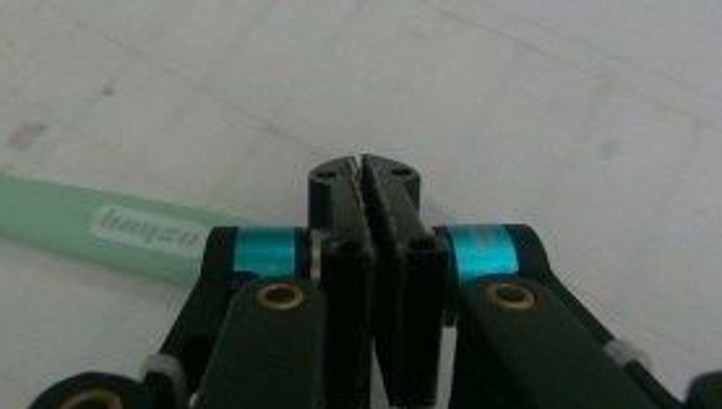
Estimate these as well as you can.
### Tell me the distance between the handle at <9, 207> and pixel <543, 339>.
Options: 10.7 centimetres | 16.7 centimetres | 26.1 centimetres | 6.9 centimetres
10.7 centimetres

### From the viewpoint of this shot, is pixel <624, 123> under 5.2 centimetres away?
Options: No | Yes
No

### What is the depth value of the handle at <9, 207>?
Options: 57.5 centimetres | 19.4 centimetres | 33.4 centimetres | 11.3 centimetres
11.3 centimetres

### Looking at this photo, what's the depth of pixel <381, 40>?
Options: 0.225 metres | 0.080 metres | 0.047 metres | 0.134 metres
0.134 metres

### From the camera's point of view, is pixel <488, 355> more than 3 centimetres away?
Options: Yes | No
Yes

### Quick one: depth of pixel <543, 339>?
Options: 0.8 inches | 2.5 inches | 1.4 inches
2.5 inches

